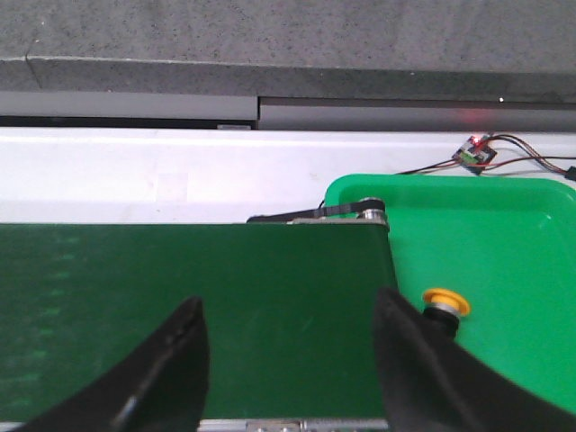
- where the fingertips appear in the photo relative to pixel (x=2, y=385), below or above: Above.
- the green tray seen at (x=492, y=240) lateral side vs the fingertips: Right.
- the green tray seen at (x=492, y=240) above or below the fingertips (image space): Above.
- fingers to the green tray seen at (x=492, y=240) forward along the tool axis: 302 mm.
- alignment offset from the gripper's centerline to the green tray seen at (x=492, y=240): Right by 199 mm, then down by 115 mm.
